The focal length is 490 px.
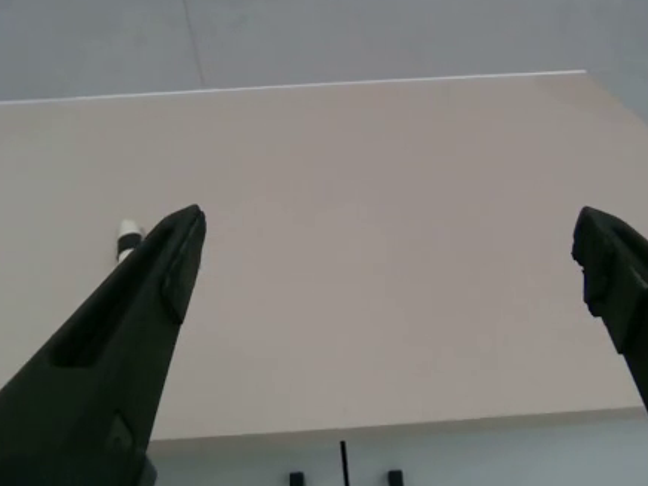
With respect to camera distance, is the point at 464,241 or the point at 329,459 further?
the point at 464,241

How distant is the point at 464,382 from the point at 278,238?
0.714 ft

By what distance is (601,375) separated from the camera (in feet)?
1.12

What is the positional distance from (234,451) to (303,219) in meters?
0.23

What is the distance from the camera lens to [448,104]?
63.2 centimetres

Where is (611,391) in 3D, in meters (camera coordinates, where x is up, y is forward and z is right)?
(-0.106, 0.332, 0.204)

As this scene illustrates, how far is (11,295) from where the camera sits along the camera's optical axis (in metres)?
0.45

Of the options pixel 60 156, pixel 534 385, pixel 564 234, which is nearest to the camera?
pixel 534 385

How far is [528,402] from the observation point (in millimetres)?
332

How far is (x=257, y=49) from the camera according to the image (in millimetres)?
730

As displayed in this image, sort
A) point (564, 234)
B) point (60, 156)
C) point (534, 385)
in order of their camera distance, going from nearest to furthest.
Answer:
point (534, 385) → point (564, 234) → point (60, 156)

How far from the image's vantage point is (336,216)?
489 millimetres

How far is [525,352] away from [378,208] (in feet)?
0.66

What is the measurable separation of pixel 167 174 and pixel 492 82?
0.45 m

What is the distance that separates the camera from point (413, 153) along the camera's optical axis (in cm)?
55.6

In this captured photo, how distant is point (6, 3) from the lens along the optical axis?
2.294 ft

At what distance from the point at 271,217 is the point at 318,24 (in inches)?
14.20

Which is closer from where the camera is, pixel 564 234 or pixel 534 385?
pixel 534 385

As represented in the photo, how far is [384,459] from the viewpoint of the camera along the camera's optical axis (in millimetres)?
348

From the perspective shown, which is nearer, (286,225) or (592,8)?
(286,225)

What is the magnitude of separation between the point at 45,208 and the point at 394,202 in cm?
37.0

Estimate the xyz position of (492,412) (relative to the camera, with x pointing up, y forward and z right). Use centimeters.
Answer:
(-11.7, 33.0, 11.7)

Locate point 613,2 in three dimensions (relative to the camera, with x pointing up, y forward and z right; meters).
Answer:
(0.348, 0.662, 0.418)
